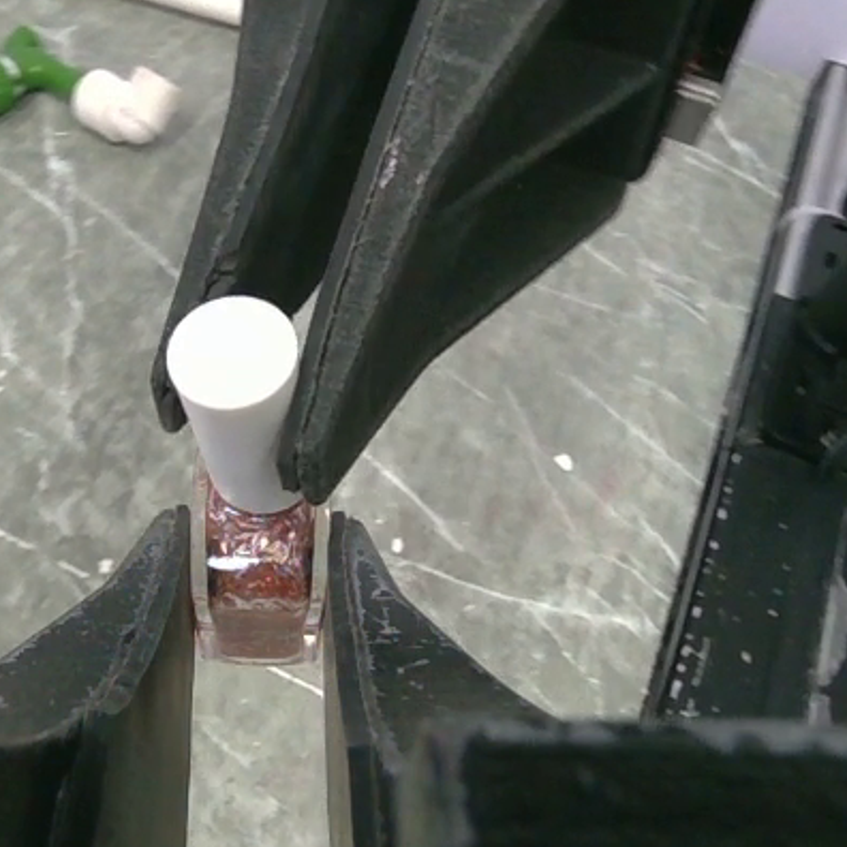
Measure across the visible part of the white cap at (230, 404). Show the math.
True size ≈ 1.2 cm
Endpoints: (182, 404), (287, 404)
Size in the image = 287 − 182 = 105 px
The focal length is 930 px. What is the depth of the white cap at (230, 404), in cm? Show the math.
Distance = focal length × true size ÷ size in the image = 930 × 1.2 ÷ 105 = 10.6 cm
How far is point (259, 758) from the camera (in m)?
0.401
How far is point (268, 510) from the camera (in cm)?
13.3
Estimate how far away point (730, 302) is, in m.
0.569
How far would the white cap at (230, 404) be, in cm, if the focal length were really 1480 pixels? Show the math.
Distance = focal length × true size ÷ size in the image = 1480 × 1.2 ÷ 105 = 16.9 cm
